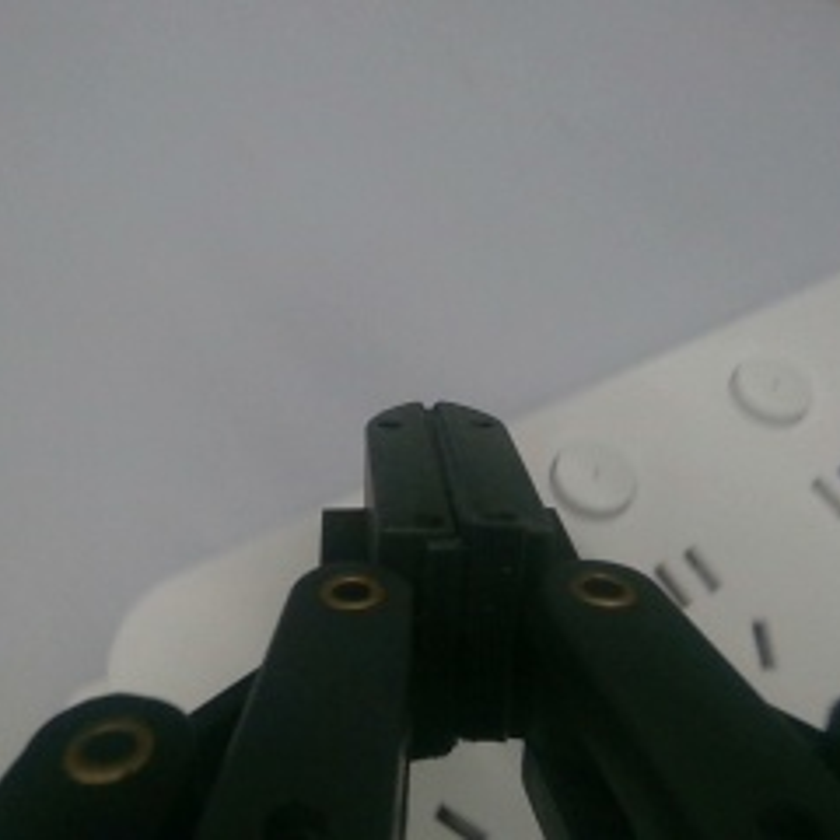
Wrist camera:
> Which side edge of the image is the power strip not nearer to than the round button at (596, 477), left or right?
left
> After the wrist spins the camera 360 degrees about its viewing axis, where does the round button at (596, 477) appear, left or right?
right
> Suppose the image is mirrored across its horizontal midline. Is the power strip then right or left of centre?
right
